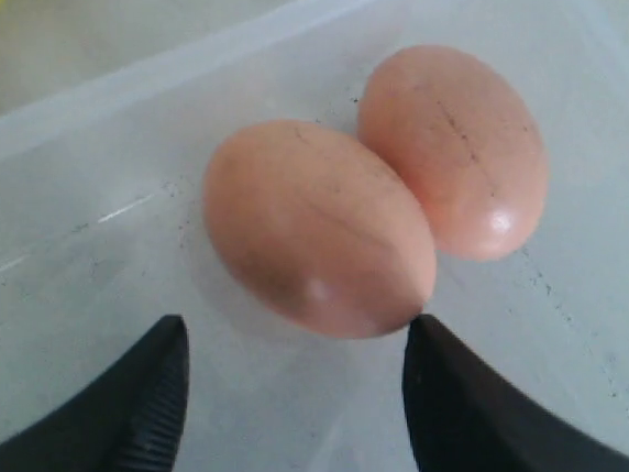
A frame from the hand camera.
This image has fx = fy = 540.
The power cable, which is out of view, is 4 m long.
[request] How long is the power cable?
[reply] 4 m long
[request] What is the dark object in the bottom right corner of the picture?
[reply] It is one of the gripper's fingers.
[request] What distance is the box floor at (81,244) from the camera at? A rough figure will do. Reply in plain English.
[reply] The range from the camera to the box floor at (81,244) is 0.13 metres.
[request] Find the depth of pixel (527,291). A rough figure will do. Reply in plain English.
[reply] In camera coordinates, pixel (527,291) has a depth of 0.17 metres.
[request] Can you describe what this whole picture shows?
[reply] Two smooth, egg-shaped objects in an orange-pink colour lie touching each other in a pale, translucent plastic container. Two dark gripper fingers reach in from the bottom corners, and a bit of yellow shows at the top left corner.
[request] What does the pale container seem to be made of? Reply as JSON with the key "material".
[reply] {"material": "plastic"}
